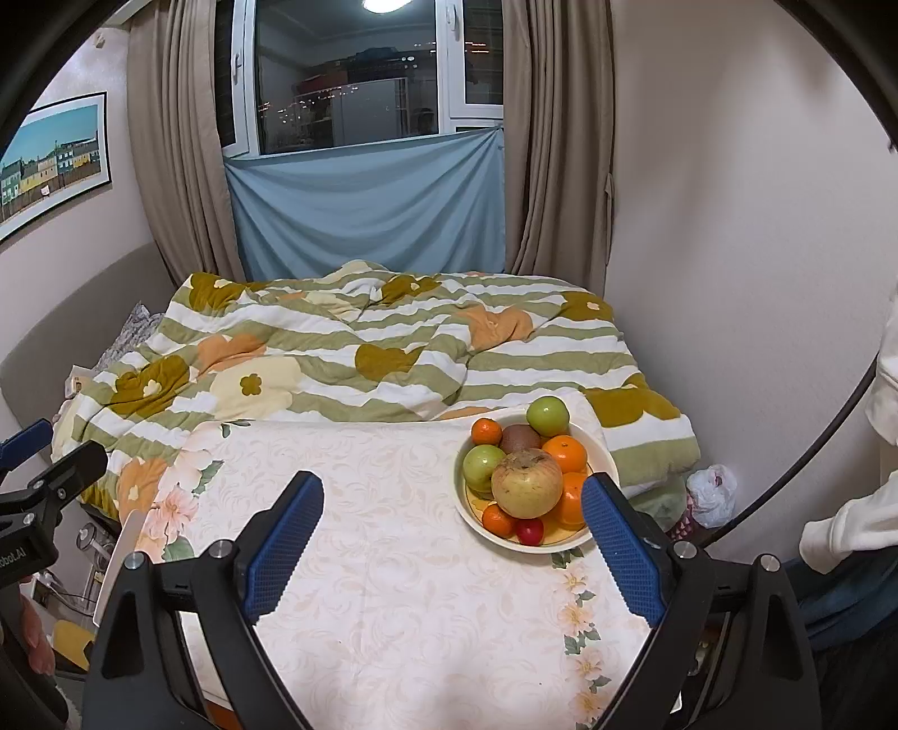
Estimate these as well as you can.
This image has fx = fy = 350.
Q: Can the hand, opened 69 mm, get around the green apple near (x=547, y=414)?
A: Yes.
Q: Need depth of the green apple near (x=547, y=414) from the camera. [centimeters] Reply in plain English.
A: The z-distance from the camera to the green apple near (x=547, y=414) is 40.4 cm.
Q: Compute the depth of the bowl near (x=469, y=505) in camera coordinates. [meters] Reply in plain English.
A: The camera is separated from the bowl near (x=469, y=505) by 0.375 m.
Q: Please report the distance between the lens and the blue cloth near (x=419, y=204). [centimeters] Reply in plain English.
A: Along the camera's viewing axis, the blue cloth near (x=419, y=204) is 140.4 cm out.
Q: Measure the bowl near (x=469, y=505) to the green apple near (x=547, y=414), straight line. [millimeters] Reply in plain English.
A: As the crow flies, the bowl near (x=469, y=505) to the green apple near (x=547, y=414) is 142 mm.
